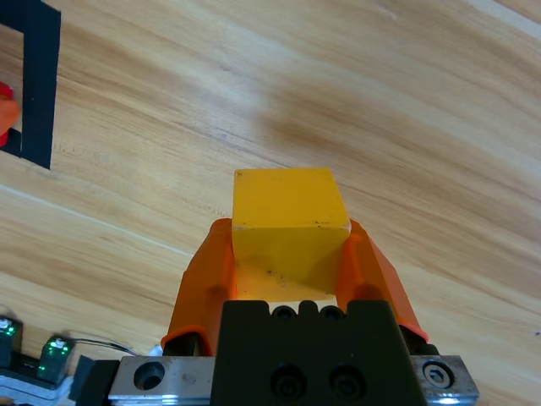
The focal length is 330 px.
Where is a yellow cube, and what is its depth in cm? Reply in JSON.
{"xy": [292, 226], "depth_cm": 11.7}
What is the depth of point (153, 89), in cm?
19.7
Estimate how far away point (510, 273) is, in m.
0.24
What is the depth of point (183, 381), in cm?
7.5
